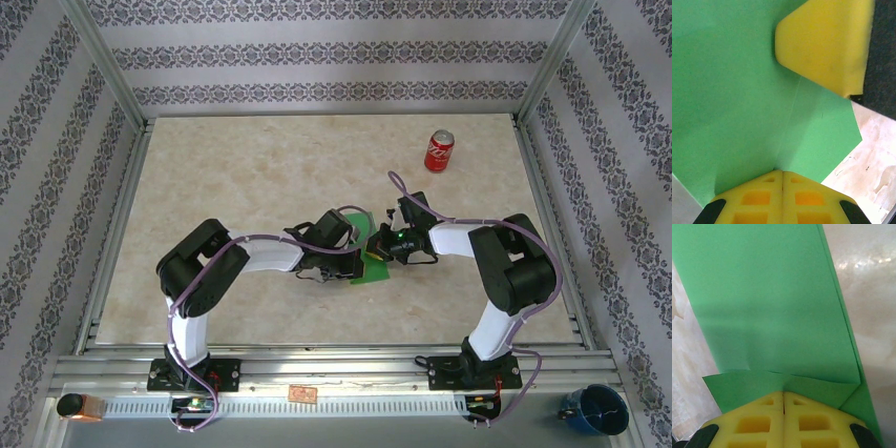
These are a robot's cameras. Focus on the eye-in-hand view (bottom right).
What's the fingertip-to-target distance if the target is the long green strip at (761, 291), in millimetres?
51
